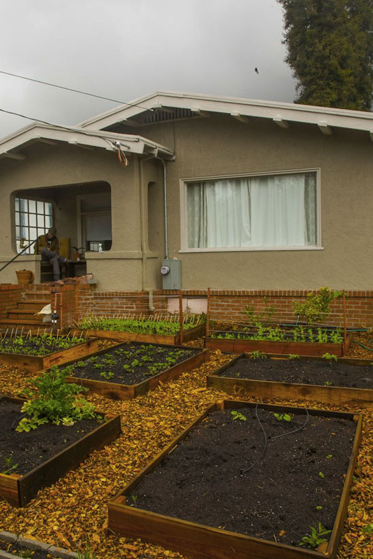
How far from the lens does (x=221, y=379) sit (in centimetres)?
555

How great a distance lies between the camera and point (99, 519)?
3151 millimetres

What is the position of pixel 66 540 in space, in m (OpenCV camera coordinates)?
(-0.71, 1.55, 2.92)

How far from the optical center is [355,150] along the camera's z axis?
30.0 ft

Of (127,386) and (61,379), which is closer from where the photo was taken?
(61,379)

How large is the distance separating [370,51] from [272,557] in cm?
2673

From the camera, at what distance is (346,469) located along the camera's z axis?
139 inches

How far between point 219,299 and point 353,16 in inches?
838

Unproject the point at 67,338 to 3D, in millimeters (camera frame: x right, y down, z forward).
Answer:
(-1891, 933, 7970)

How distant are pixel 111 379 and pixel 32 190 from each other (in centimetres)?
788

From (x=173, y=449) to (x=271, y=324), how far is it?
5.44 meters

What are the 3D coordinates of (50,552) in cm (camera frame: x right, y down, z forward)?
(-77, 155, 279)

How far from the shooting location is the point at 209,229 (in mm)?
10495

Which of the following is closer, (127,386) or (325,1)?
(127,386)

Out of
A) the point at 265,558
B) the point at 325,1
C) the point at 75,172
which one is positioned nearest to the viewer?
the point at 265,558

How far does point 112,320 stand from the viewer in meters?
8.97

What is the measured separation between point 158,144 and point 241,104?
76.2 inches

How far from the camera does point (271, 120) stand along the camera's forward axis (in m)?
9.67

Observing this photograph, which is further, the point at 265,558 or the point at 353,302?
the point at 353,302

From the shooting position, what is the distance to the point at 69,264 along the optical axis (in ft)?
40.8

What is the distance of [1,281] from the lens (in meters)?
11.3

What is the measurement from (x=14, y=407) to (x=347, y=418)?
10.2 ft

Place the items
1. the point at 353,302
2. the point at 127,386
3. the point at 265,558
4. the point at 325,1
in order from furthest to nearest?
1. the point at 325,1
2. the point at 353,302
3. the point at 127,386
4. the point at 265,558
